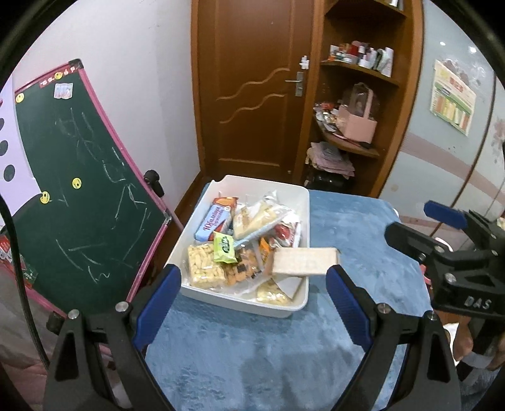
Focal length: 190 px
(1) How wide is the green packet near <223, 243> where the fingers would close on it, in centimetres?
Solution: 3.8
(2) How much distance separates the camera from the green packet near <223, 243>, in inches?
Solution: 14.7
